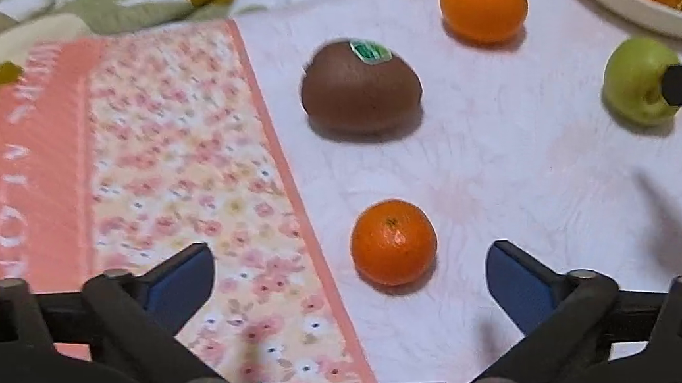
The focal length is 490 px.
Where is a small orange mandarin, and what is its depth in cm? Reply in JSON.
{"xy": [393, 251], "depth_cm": 19.3}
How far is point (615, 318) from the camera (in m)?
0.09
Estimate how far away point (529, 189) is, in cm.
23.8
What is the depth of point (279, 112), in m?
0.28
